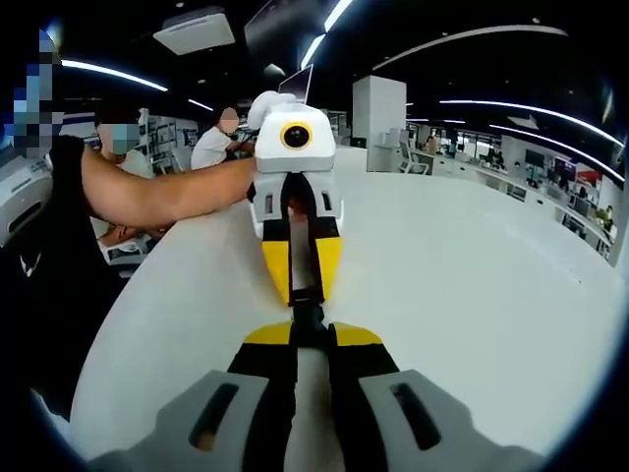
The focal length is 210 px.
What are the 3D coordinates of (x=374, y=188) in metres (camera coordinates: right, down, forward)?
(0.153, -0.115, 0.492)

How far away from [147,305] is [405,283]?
236 mm

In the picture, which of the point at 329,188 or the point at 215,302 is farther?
the point at 329,188

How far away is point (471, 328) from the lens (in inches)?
4.49

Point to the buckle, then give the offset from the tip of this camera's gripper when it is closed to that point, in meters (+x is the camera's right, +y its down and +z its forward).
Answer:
(305, 303), offset (-0.017, -0.006, 0.017)

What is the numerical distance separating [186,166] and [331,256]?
6.060 feet

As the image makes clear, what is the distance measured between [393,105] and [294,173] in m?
5.244

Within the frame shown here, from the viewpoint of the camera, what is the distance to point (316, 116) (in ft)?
0.526

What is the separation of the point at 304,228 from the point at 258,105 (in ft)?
0.524

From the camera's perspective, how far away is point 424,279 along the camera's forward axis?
0.175m

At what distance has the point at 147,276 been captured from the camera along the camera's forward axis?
0.554ft

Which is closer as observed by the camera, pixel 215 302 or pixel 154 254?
pixel 215 302

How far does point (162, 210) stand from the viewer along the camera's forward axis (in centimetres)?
27.4

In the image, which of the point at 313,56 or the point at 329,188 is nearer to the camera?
the point at 329,188

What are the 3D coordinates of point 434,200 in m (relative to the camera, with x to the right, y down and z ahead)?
(0.286, -0.081, 0.424)

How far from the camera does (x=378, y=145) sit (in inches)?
169.23

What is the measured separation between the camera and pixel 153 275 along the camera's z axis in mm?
172

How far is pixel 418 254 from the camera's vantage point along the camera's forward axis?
216 millimetres
